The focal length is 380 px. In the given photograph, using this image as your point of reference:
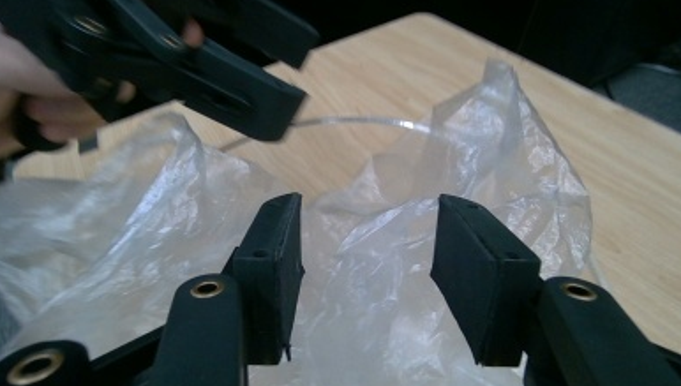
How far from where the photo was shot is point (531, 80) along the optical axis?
47.2cm

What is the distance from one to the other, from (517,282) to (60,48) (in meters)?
0.135

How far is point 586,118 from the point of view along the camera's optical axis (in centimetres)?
41.6

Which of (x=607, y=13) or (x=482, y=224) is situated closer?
(x=482, y=224)

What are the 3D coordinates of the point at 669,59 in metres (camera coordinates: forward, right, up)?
(1.632, 1.389, 0.566)

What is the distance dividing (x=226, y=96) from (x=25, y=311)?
28.7 centimetres

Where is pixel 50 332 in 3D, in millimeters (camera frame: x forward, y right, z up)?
(264, -204, -98)

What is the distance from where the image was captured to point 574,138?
1.303ft

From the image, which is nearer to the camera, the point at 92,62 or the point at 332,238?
the point at 92,62

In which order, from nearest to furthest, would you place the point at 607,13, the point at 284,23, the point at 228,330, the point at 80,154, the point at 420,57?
the point at 228,330, the point at 284,23, the point at 80,154, the point at 420,57, the point at 607,13

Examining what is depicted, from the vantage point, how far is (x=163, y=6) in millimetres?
171

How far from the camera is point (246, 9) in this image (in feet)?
0.624

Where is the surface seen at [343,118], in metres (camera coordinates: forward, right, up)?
(0.441, 0.003, 0.085)

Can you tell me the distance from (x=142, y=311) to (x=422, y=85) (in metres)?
0.388

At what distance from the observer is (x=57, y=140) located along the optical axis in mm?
179

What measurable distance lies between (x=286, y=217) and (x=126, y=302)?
252 mm

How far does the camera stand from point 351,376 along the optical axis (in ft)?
0.799

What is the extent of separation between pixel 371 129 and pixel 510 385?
0.909 feet

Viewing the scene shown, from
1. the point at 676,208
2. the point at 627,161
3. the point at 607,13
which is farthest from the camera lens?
the point at 607,13

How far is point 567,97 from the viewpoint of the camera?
444mm

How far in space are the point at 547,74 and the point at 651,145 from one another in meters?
0.148

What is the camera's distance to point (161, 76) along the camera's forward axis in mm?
121

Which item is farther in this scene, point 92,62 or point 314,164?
point 314,164
